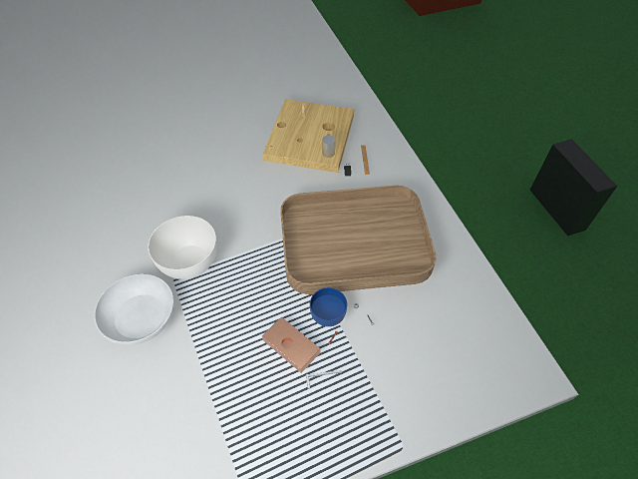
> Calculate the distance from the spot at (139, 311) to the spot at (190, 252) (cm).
16 centimeters
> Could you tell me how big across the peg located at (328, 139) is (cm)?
3 centimeters
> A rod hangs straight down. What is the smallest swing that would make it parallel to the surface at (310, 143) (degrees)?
90 deg
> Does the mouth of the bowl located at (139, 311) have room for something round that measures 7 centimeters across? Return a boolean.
true
